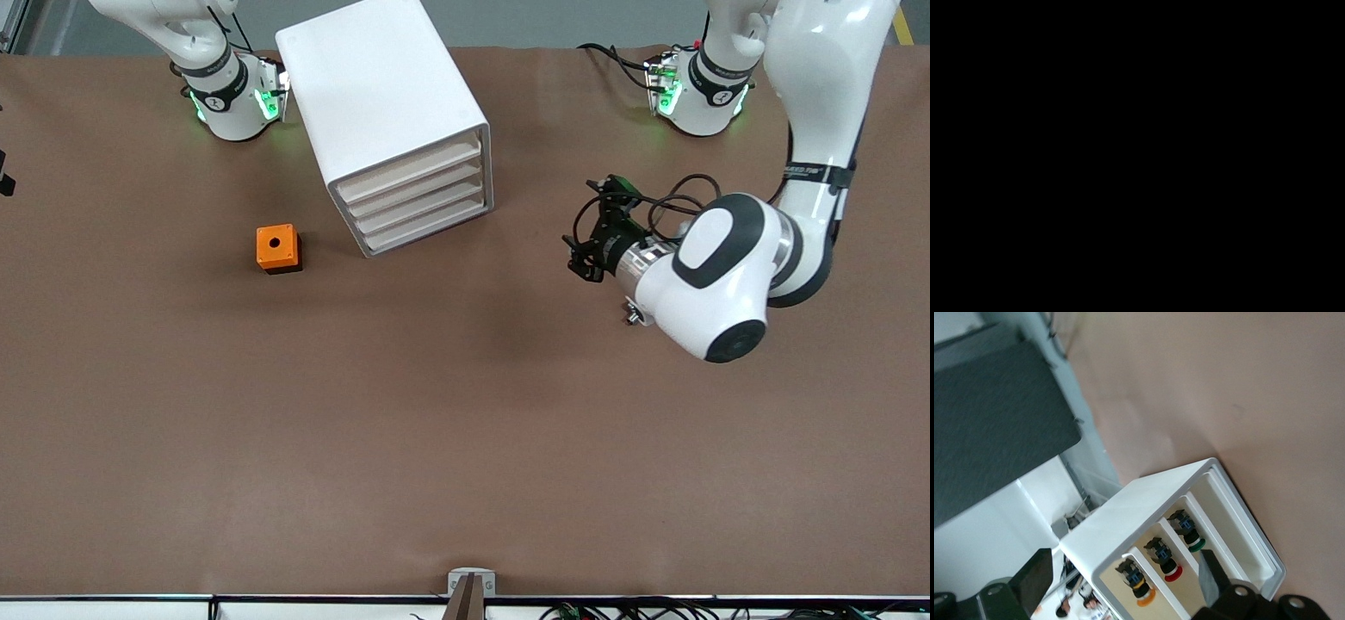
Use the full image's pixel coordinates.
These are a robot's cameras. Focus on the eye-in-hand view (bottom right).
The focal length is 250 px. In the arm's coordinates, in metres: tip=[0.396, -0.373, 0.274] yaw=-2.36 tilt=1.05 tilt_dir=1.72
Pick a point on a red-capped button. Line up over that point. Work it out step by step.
Red-capped button: pixel (1168, 568)
Where the gripper would land: (1300, 393)
Gap right in the picture ≈ -0.030 m
Gap up in the picture ≈ -0.299 m
Picture right, in the arm's axes = (cos(yaw), sin(yaw)) = (cos(-2.36), sin(-2.36)) = (-0.710, -0.704)
Picture up, in the arm's axes = (-sin(yaw), cos(yaw)) = (0.704, -0.710)
Move = gap right × picture right + gap up × picture up = -0.030 × (-0.710, -0.704) + (-0.299) × (0.704, -0.710) = (-0.189, 0.233) m
Target = tip + move = (0.396, -0.373) + (-0.189, 0.233) = (0.207, -0.140) m
Distance to move = √((-0.189)² + 0.233²) = 0.300 m
Lined up already (within 0.02 m)? 0.300 ≥ 0.02, so no
